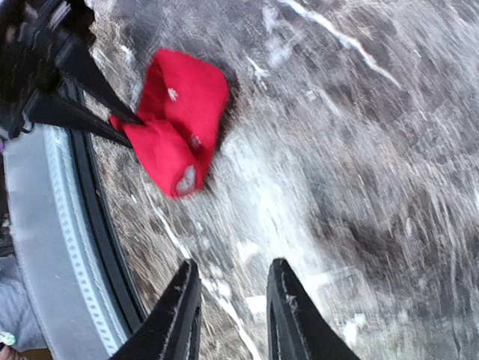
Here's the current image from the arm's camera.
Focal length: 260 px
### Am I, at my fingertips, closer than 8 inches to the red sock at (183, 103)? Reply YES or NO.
YES

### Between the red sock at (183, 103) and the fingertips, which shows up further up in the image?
the red sock at (183, 103)

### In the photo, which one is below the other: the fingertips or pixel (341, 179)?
the fingertips

